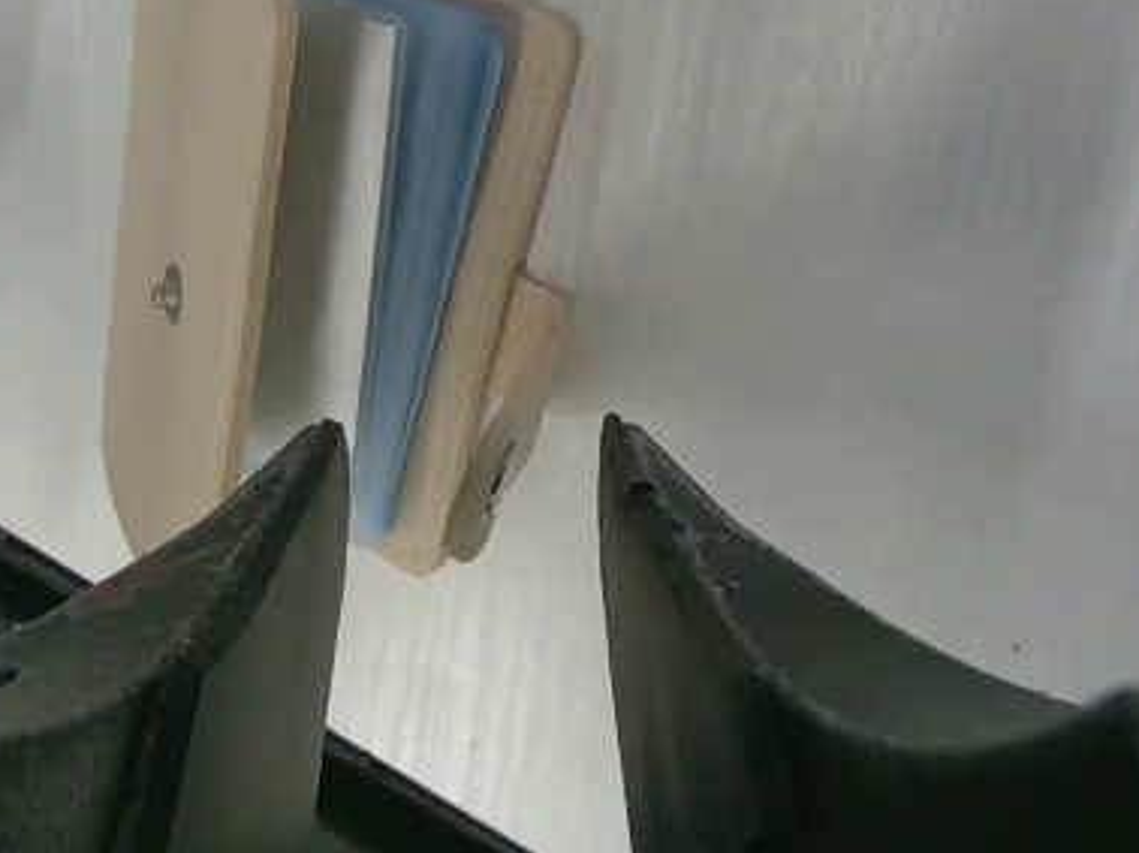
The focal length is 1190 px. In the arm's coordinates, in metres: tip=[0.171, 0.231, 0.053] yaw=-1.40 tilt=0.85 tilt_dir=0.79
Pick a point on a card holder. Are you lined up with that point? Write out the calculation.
Card holder: at (453, 351)
Where the gripper would land if lowered straight down: (626, 369)
Error right in the picture ≈ -0.017 m
Error up in the picture ≈ 0.005 m
Picture right, in the arm's axes = (cos(yaw), sin(yaw)) = (cos(-1.40), sin(-1.40)) = (0.170, -0.985)
Picture up, in the arm's axes = (-sin(yaw), cos(yaw)) = (0.985, 0.170)
Move = error right * picture right + error up * picture up = -0.017 * (0.170, -0.985) + 0.005 * (0.985, 0.170) = (0.002, 0.018) m
Goal = tip + move = (0.171, 0.231) + (0.002, 0.018) = (0.173, 0.249) m
Distance to move = sqrt(0.002^2 + 0.018^2) = 0.018 m
Lined up (within 0.02 m)? 0.018 < 0.02, so yes
